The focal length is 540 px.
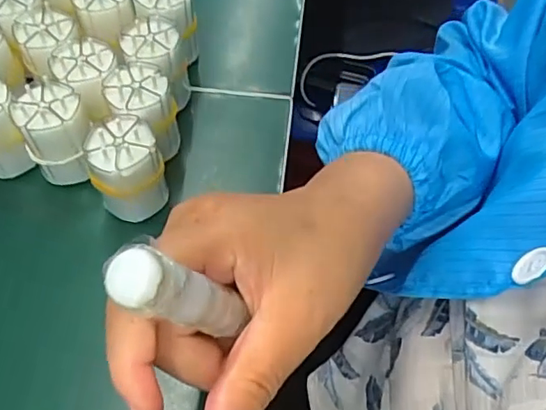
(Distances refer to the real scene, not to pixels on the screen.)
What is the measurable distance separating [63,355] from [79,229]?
3.52 inches

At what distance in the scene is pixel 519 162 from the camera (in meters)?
0.27

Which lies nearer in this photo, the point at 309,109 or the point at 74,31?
the point at 74,31

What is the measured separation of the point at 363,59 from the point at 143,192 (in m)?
0.52

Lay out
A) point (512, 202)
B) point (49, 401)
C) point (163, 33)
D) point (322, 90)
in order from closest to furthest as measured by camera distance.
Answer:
point (512, 202), point (163, 33), point (49, 401), point (322, 90)

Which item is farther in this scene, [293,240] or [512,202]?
[512,202]

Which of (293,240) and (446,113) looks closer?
(293,240)

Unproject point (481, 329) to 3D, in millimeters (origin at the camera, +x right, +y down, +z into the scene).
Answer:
(95, 56, 250)

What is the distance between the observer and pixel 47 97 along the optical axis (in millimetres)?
309

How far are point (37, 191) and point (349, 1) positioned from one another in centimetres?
52.9

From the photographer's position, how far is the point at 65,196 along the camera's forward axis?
1.184 ft

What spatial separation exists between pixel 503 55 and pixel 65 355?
0.34 metres

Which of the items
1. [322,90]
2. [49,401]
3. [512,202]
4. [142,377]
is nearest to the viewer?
[142,377]

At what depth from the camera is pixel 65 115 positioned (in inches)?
11.99

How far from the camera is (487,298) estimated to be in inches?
9.81

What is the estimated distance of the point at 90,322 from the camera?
38.2 cm

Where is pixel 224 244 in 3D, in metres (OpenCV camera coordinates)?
(-0.017, 0.014, 0.187)

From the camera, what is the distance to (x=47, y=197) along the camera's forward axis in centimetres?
35.8

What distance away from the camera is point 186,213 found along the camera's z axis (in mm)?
194

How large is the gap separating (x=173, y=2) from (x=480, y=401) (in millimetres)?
295

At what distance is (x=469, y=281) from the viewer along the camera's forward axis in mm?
262

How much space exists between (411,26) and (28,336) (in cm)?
65.3

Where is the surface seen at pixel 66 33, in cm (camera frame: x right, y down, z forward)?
(-13.3, -11.0, 34.3)
